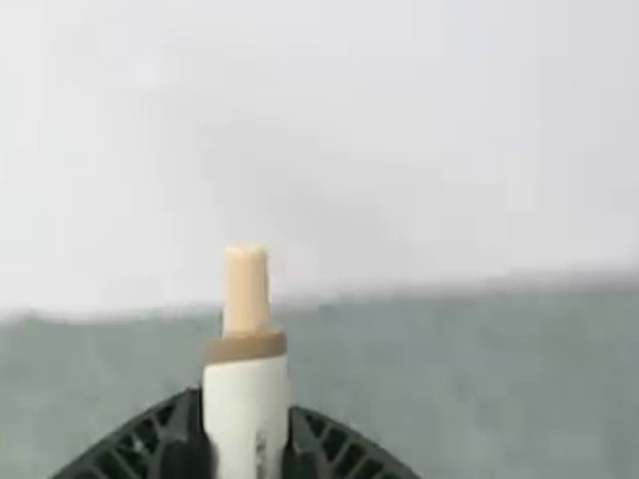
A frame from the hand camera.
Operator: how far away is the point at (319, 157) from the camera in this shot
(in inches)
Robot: Estimated at 17.9in.
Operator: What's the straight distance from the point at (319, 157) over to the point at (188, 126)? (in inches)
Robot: Approximately 2.8in.
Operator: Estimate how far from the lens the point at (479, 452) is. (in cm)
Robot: Somewhere near 35.9cm.
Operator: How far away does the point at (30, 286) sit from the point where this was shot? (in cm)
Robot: About 53.6cm.
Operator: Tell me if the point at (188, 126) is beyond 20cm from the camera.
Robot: yes
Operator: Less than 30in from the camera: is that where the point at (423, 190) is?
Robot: yes
